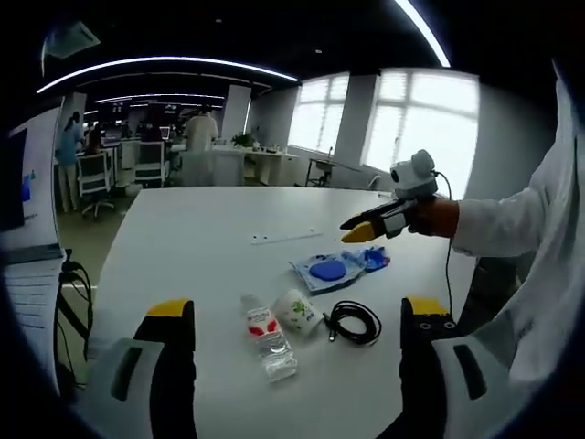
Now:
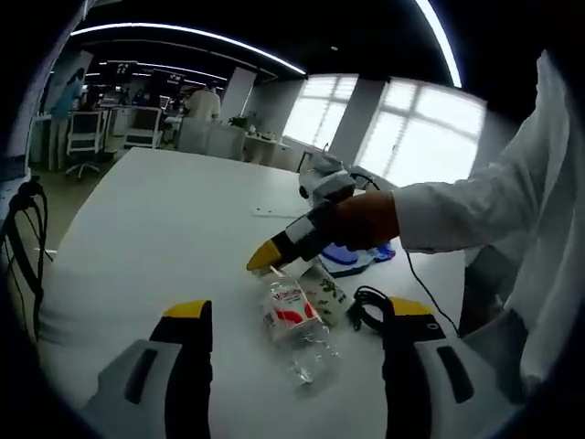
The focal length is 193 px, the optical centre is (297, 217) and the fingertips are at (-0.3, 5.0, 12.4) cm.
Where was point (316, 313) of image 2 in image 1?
[281, 329]
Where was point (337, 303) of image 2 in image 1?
[305, 320]
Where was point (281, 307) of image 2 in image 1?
[256, 326]
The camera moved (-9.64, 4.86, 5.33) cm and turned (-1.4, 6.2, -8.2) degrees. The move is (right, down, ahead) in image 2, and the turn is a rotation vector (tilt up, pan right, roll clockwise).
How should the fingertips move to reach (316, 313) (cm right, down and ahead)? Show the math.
In image 1: (281, 329)
Lens distortion: too large to triangulate
Depth by eye ≈ 19.9 cm
Right of the camera ≈ 2.2 cm
Down from the camera ≈ 10.9 cm
From the fingertips = (right, down, depth) - fingertips = (2.2, 10.9, 19.9) - (-0.3, 5.0, 12.4) = (2.5, 5.9, 7.5) cm
If I closed now, would that point be between the fingertips? no
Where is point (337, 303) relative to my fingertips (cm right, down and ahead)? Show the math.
In image 1: (305, 320)
Lens distortion: too large to triangulate
Depth by eye ≈ 24.1 cm
Right of the camera ≈ 5.4 cm
Down from the camera ≈ 11.7 cm
From the fingertips = (right, down, depth) - fingertips = (5.4, 11.7, 24.1) - (-0.3, 5.0, 12.4) = (5.7, 6.7, 11.7) cm
If I closed now, would that point be between the fingertips? no
